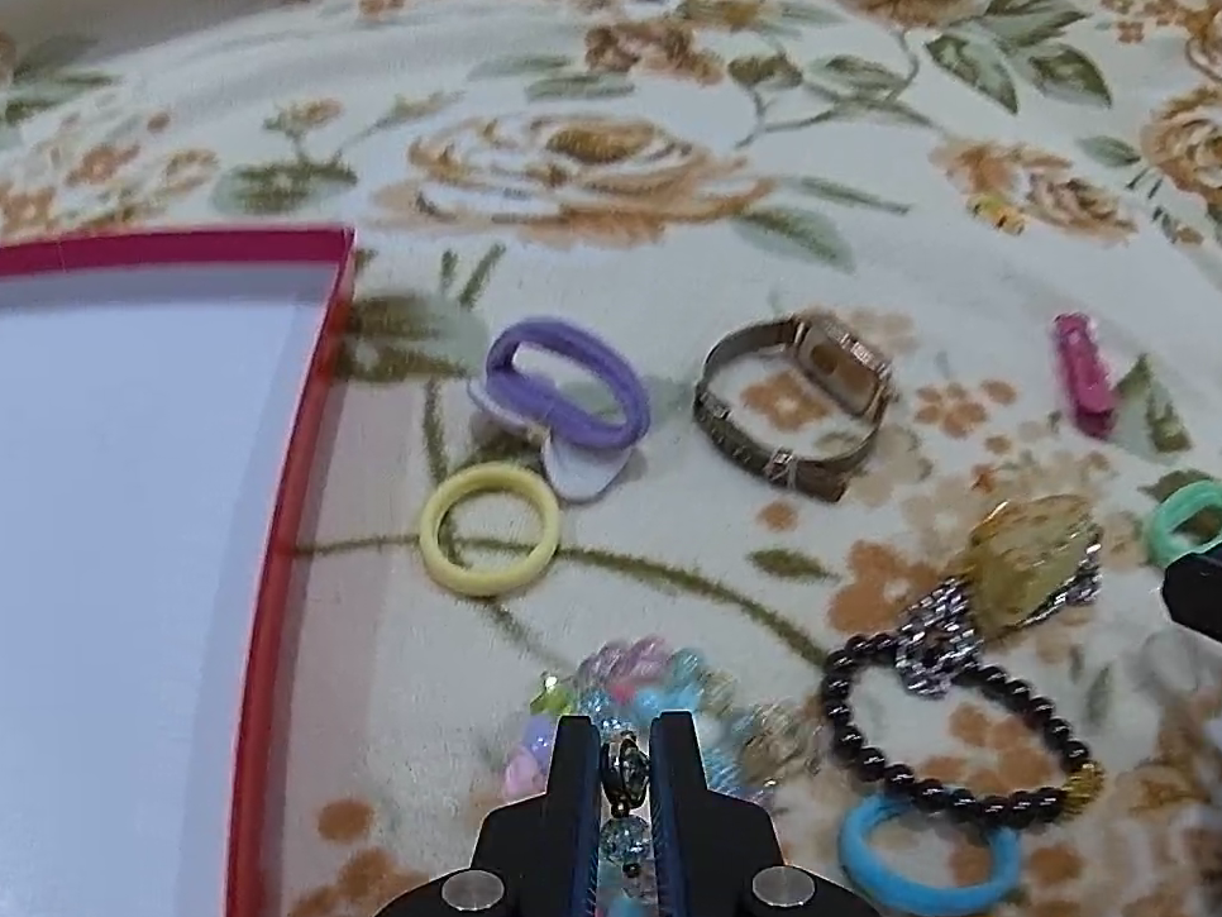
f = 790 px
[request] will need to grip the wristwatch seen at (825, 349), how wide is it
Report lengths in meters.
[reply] Roughly 0.061 m
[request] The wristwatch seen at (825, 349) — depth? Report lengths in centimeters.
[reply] Roughly 26.0 cm
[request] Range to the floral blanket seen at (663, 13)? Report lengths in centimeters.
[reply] Roughly 45.1 cm
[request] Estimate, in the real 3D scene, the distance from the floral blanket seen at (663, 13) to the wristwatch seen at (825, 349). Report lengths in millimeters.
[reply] Roughly 352 mm
